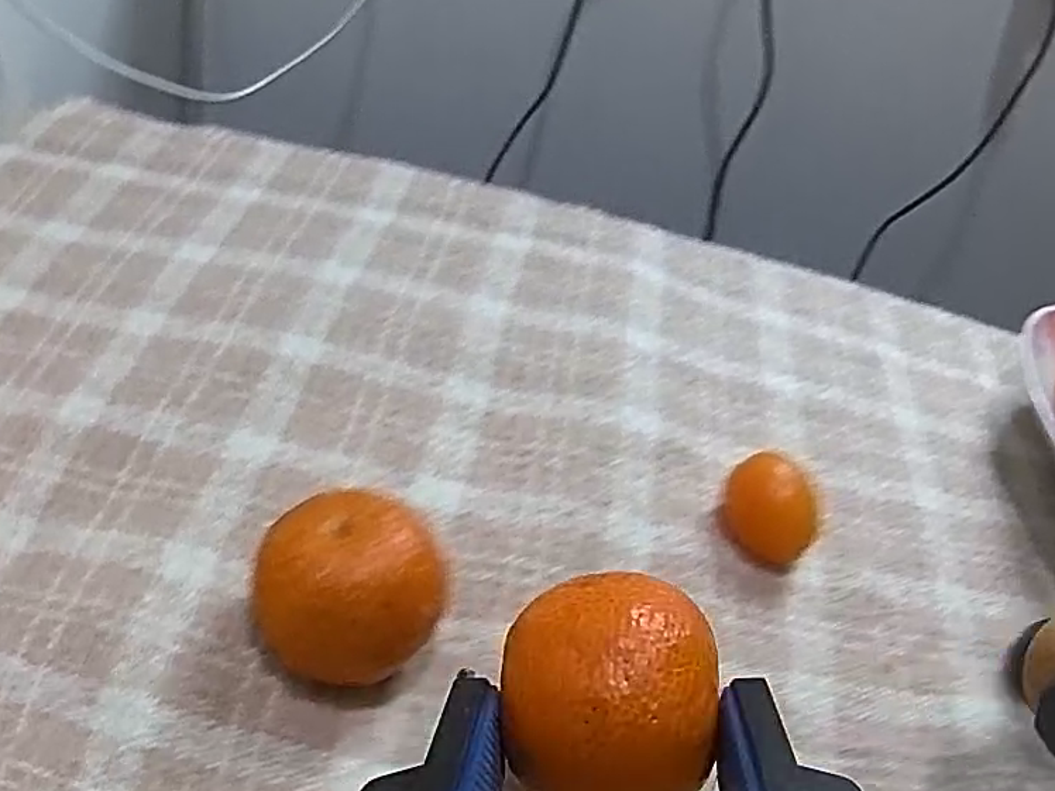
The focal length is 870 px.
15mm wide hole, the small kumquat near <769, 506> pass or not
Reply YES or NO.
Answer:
NO.
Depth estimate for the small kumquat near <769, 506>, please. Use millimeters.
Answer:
215mm.
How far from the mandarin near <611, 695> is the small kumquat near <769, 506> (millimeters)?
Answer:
115mm.
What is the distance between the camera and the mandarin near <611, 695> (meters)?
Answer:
0.109m.
